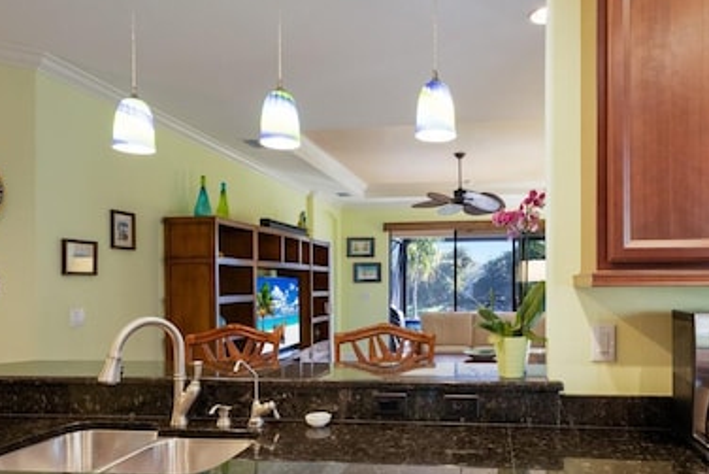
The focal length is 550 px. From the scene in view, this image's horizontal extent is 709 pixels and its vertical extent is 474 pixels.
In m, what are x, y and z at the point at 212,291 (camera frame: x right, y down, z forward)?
(-0.95, 0.39, 3.96)

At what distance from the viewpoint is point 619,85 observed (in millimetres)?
1265

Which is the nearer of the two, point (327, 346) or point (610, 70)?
point (610, 70)

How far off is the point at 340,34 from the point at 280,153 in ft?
7.67

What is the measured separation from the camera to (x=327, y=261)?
6862mm

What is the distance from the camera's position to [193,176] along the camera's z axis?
4.45 metres

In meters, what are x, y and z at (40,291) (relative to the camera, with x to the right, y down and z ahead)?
(-1.60, 0.29, 3.09)

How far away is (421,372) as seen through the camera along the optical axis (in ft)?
6.25

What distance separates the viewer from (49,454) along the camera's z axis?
1779mm

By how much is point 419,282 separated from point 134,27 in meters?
6.12

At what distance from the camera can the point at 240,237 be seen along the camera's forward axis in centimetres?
457

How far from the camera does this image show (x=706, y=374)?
1.30 meters

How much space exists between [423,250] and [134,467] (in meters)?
6.71

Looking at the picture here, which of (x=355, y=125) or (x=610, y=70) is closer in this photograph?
(x=610, y=70)

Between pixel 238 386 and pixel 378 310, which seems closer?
pixel 238 386

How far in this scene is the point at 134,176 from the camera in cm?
379

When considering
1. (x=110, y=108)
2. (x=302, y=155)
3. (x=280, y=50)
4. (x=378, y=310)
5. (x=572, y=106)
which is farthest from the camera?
(x=378, y=310)

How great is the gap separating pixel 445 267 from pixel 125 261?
5245 mm

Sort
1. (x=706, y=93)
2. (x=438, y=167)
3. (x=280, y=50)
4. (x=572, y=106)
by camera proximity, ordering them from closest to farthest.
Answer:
1. (x=706, y=93)
2. (x=572, y=106)
3. (x=280, y=50)
4. (x=438, y=167)

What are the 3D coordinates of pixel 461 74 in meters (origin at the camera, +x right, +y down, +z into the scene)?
(0.61, -0.91, 3.08)

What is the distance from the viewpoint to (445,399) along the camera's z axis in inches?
65.7

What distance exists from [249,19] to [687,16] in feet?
6.18

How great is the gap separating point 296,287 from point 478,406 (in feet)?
14.3
